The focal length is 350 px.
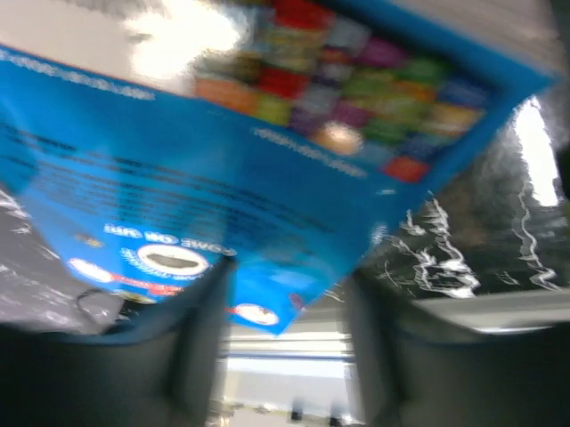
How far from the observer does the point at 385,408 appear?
0.074m

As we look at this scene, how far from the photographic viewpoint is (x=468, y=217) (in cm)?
12.5

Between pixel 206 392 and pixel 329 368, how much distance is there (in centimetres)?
29.9

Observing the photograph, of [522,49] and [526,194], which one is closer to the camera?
[522,49]

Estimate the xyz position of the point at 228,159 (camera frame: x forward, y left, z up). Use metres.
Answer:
(0.089, 0.015, 0.015)

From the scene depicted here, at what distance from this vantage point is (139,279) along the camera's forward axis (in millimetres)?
175

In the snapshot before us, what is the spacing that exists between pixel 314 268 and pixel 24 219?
18.0cm

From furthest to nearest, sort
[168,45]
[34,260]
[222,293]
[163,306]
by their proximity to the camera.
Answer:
[34,260], [222,293], [163,306], [168,45]

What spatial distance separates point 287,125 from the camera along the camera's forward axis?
81mm

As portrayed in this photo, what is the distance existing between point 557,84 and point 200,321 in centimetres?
10.2

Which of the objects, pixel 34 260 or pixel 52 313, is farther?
pixel 52 313

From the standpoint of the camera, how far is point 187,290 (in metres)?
0.103

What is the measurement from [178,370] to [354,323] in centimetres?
5.5

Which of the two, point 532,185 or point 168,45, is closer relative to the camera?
point 168,45

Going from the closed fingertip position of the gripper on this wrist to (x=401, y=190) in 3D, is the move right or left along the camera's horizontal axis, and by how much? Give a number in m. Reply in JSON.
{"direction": "right", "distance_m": 0.031}

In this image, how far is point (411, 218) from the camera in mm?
132

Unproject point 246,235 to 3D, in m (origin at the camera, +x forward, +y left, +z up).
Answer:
(0.120, 0.015, -0.006)

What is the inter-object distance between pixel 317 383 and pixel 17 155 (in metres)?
0.429

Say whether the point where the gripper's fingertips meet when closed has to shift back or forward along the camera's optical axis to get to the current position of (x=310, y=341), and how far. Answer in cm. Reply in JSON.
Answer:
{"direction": "forward", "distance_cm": 14.6}

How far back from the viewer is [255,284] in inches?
6.17

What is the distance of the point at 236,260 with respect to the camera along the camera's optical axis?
138mm

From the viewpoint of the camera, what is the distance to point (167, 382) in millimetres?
65

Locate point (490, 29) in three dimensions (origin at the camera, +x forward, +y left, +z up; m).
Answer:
(0.073, -0.043, 0.040)

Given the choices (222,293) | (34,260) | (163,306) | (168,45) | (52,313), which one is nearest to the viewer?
(168,45)

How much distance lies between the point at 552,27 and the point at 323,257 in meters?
0.088

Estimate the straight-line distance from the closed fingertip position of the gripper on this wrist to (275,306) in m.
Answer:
0.039

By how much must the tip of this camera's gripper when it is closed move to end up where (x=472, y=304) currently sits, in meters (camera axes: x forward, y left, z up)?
(0.032, -0.098, -0.026)
